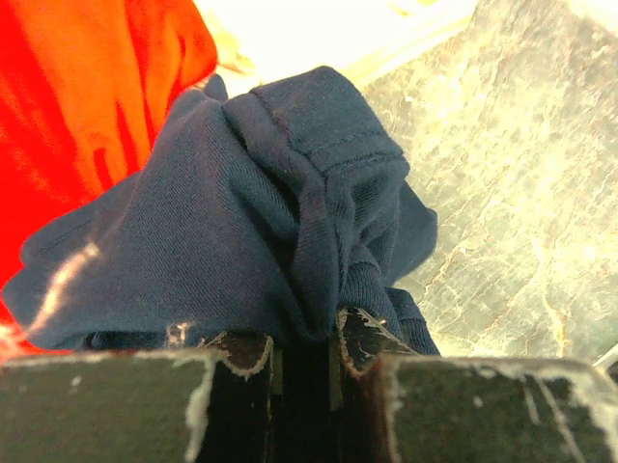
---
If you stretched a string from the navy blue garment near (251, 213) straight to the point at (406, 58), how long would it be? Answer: 40.3 centimetres.
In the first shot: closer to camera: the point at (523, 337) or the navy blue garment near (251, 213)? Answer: The navy blue garment near (251, 213).
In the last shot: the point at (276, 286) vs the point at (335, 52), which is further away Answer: The point at (335, 52).
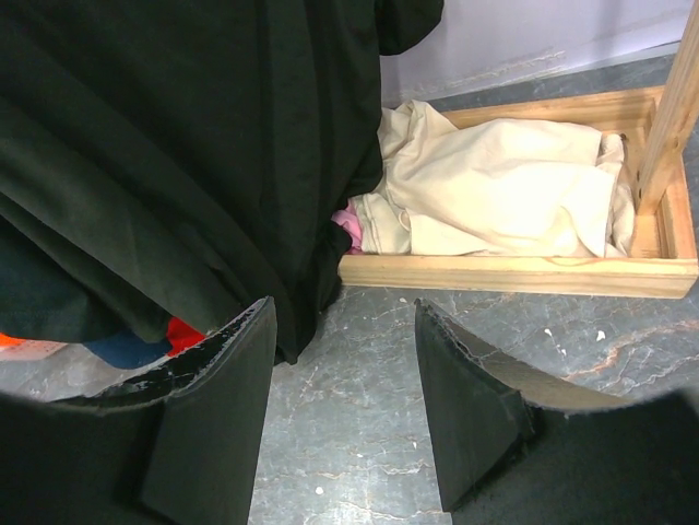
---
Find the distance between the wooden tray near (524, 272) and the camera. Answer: 43.2 centimetres.
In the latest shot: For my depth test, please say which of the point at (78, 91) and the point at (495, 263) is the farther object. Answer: The point at (495, 263).
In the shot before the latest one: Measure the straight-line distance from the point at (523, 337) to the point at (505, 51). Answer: 32.9 centimetres.
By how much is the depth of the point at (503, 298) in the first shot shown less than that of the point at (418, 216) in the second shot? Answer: 10.4 centimetres.
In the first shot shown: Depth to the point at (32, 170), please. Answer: 30.0 centimetres.
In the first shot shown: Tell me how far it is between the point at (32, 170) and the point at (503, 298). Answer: 43.4 centimetres.
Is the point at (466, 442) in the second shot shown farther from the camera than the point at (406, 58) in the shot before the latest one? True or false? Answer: False.
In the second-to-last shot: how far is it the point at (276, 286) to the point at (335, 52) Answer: 36.3 centimetres.
